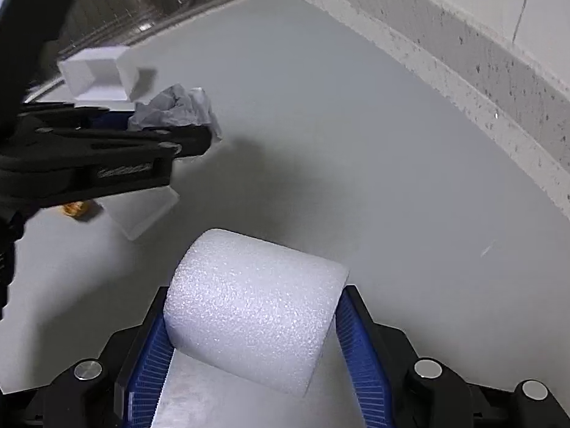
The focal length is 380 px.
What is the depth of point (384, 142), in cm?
27.9
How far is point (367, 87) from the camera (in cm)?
31.2
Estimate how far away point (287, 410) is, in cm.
19.1
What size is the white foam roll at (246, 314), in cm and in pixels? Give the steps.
Physical size ≈ 4.1 cm
Edges: (227, 371), (272, 243)
Size in the image = √((272 − 227)² + (371 − 243)²) = 136 px
